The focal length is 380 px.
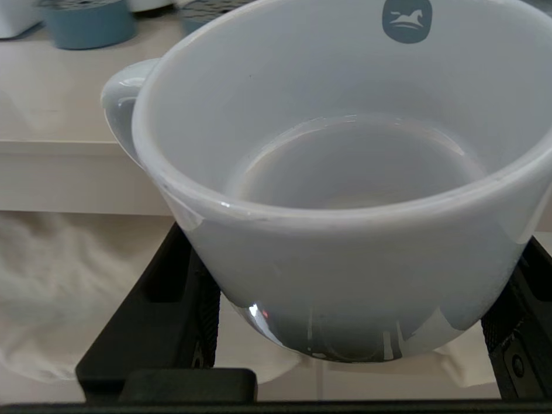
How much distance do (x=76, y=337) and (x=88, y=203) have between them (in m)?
0.459

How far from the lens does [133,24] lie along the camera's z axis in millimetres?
573

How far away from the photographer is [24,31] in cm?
60.8

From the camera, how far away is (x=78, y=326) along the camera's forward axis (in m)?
0.776

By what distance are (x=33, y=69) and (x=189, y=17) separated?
21.2 centimetres

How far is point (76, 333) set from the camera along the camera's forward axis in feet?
2.530

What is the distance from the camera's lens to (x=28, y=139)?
14.97 inches

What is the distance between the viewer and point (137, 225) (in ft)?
2.285

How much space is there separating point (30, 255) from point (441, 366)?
777 mm

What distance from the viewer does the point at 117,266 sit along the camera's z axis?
0.686 m

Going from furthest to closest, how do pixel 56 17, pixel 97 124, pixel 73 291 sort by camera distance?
pixel 73 291 > pixel 56 17 > pixel 97 124

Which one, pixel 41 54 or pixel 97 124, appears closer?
pixel 97 124

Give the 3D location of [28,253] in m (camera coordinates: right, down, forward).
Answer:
(-0.450, 0.085, 0.736)

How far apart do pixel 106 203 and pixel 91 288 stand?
1.221ft

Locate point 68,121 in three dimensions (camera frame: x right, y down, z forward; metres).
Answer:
(-0.206, -0.086, 0.399)

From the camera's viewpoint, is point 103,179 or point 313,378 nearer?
point 103,179

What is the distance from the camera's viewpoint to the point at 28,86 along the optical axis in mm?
468

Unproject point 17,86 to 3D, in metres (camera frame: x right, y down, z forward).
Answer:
(-0.300, -0.141, 0.470)

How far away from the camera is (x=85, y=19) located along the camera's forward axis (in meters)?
0.525

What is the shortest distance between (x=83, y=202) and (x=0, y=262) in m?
0.447

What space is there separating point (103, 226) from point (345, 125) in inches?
25.72

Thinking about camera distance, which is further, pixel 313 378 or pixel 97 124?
pixel 313 378

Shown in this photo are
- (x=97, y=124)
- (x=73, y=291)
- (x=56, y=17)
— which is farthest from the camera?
(x=73, y=291)
